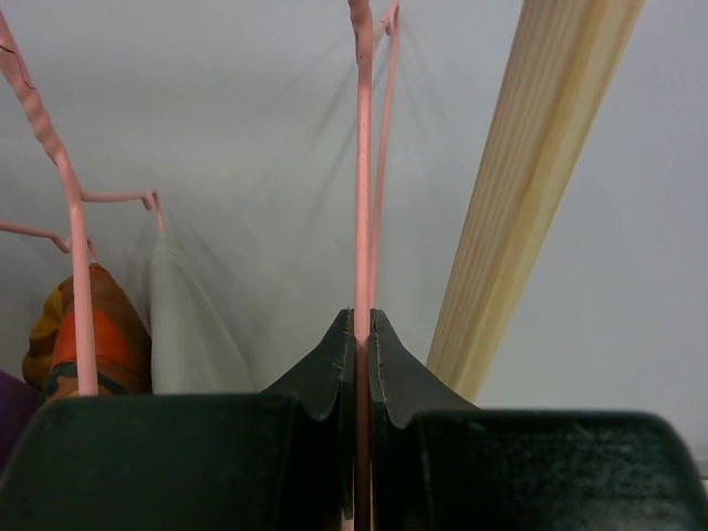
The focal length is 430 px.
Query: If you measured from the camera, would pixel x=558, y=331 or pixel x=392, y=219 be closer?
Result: Looks like pixel x=392, y=219.
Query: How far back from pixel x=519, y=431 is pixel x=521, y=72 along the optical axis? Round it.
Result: 14 centimetres more distance.
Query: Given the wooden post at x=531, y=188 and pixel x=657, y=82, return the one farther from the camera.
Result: The farther one is pixel x=657, y=82.
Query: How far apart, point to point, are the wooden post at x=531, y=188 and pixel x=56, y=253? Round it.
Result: Around 39 centimetres.
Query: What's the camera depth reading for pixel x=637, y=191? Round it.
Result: It's 36 centimetres away.
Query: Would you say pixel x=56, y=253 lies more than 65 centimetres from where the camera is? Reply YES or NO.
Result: NO.
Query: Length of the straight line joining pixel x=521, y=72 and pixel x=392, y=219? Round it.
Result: roughly 20 centimetres
